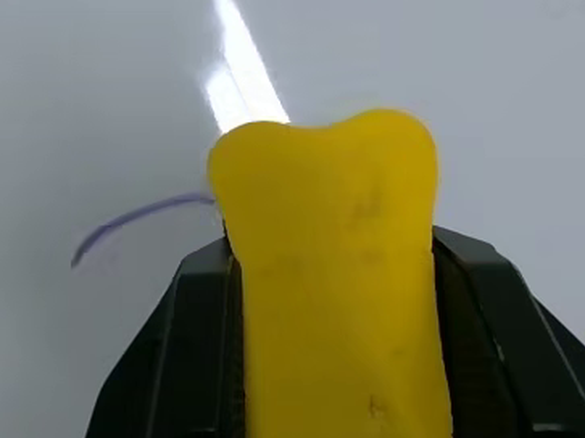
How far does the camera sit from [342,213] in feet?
0.287

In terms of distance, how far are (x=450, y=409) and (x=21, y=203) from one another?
92 millimetres

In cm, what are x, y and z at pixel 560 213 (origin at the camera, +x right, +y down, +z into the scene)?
(5.3, -0.1, 12.8)

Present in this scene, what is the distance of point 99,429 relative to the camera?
0.063m

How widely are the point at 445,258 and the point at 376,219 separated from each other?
0.011 metres

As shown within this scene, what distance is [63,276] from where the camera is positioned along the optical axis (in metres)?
0.122

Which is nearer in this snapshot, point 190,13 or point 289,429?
point 289,429

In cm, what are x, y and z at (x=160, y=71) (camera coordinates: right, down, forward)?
(-2.9, -3.2, 13.6)

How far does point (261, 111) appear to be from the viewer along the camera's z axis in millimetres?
135

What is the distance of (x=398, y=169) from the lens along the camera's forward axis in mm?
90

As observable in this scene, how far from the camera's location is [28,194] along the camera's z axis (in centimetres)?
12.7

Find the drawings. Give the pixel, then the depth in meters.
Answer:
(129, 216), 0.126 meters

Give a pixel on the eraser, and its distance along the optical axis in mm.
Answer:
[334, 347], 80 mm

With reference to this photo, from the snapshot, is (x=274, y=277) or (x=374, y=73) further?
(x=374, y=73)

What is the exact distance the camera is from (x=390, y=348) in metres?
0.080

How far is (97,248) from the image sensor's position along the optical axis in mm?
124

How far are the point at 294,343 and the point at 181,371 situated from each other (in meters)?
0.019
